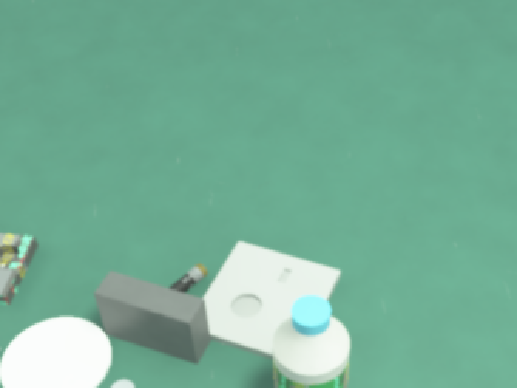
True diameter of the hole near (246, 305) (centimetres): 3
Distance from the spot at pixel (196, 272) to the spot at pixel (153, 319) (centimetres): 10
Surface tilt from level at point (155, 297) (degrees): 0
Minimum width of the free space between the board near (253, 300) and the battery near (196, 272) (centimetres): 1
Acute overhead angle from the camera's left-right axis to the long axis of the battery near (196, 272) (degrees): 48
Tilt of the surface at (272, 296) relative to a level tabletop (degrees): 0
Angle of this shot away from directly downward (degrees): 47
